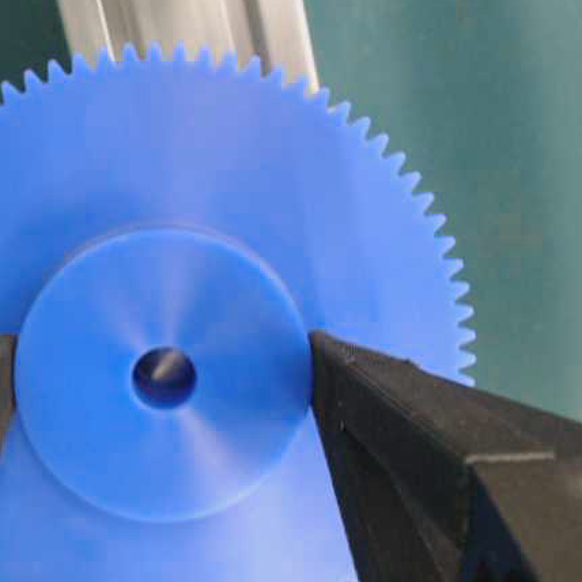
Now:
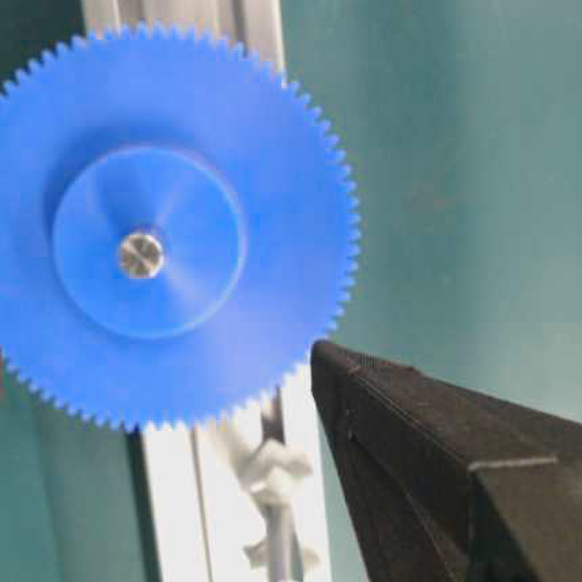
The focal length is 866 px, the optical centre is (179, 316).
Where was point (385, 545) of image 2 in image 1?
on the gripper
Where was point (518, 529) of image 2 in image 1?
on the gripper
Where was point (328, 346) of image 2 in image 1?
on the gripper
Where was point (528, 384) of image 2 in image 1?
out of view
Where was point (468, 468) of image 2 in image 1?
on the gripper
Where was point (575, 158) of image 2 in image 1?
out of view
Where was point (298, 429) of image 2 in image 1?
hidden
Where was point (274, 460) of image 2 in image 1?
hidden
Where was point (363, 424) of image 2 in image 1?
on the gripper
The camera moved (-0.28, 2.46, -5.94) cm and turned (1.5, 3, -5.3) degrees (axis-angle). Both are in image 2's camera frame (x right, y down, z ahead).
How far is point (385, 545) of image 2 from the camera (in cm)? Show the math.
Match in image 1: it moves with the camera, so can't triangulate
Depth by eye: about 12.9 cm
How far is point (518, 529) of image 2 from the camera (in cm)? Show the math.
Match in image 1: it moves with the camera, so can't triangulate
Depth by eye: about 8.8 cm
